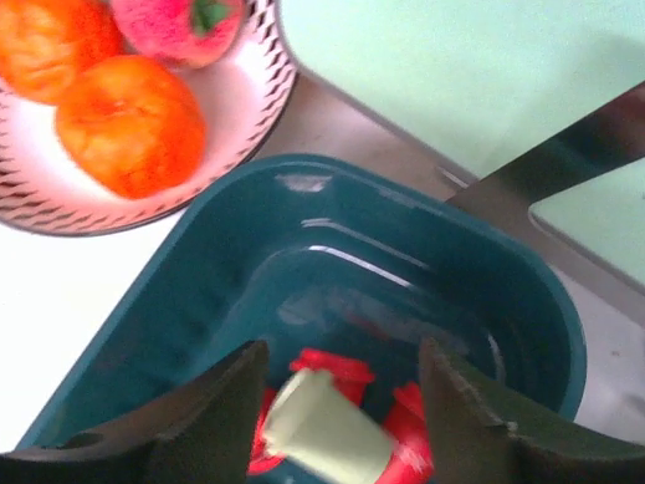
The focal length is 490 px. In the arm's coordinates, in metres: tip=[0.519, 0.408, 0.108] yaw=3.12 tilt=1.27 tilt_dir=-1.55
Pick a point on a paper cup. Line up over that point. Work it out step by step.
Paper cup: pixel (316, 427)
Going straight down, the gripper lands at: (342, 385)
Gap right in the image ≈ -0.009 m
Gap up in the image ≈ -0.018 m
Image right, in the arm's axes = (cos(yaw), sin(yaw)) = (cos(3.12), sin(3.12)) = (-1.000, 0.022)
Image up, in the arm's axes = (-sin(yaw), cos(yaw)) = (-0.022, -1.000)
Move = gap right × image right + gap up × image up = -0.009 × (-1.000, 0.022) + (-0.018) × (-0.022, -1.000) = (0.009, 0.018) m
New position = tip + move = (0.519, 0.408) + (0.009, 0.018) = (0.528, 0.426) m
Length of the move = √(0.009² + 0.018²) = 0.02012 m
Already lined up (within 0.02 m)? 0.02012 ≥ 0.02, so no
